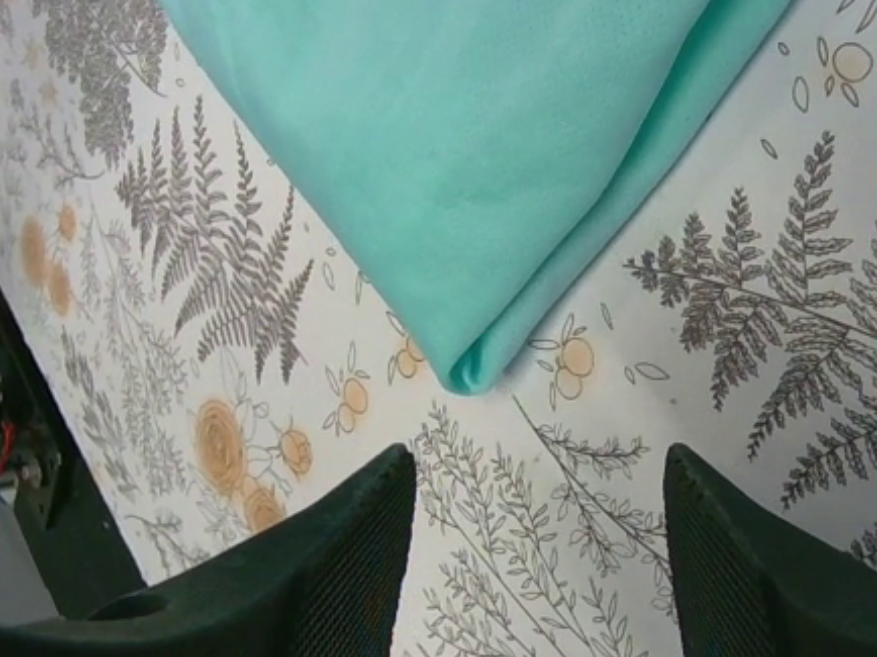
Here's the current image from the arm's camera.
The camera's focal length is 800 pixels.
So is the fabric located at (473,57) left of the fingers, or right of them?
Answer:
left
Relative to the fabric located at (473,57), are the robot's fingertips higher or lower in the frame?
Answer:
lower
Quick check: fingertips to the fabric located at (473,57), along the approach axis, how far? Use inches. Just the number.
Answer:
3.4
